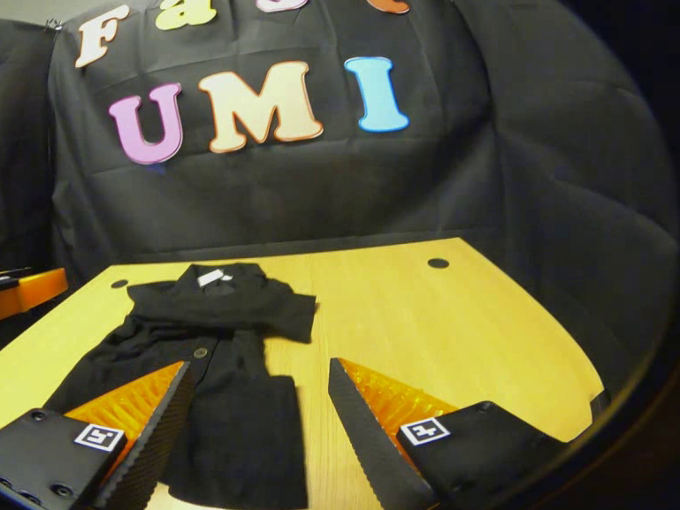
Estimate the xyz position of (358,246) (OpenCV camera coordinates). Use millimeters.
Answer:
(64, -35, 984)

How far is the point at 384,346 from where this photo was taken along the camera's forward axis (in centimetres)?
40.6

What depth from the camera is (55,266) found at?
72.5cm

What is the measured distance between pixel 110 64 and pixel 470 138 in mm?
1297

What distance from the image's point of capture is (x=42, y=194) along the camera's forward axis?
61.7 cm

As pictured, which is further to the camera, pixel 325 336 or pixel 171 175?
pixel 171 175

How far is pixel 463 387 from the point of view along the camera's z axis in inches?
12.39

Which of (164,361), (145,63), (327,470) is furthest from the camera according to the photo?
(145,63)

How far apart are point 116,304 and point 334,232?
688 millimetres

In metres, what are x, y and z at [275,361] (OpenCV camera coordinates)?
(-0.082, 0.168, 0.375)

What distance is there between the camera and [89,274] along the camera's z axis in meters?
0.84

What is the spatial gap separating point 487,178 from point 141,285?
114.2 cm

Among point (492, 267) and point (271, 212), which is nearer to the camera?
point (492, 267)

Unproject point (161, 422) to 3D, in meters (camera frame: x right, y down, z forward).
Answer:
(-0.062, 0.075, 0.078)

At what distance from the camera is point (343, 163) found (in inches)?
34.21

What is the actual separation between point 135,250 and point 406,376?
0.98m

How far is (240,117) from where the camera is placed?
765mm

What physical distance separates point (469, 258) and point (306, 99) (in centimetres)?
68.1

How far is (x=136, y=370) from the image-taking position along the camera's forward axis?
30.6 cm

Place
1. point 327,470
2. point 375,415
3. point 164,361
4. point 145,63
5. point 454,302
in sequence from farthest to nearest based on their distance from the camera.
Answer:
1. point 145,63
2. point 454,302
3. point 164,361
4. point 327,470
5. point 375,415

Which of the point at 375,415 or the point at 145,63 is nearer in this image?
the point at 375,415

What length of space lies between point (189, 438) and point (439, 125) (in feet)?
3.55

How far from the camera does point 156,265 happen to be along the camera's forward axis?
699 millimetres
